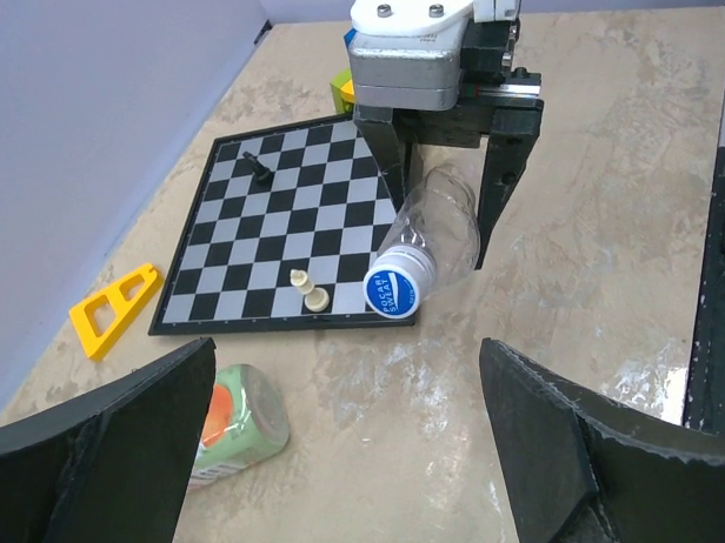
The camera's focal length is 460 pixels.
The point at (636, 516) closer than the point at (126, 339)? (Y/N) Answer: Y
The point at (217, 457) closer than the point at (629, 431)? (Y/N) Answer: N
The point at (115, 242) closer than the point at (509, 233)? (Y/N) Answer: N
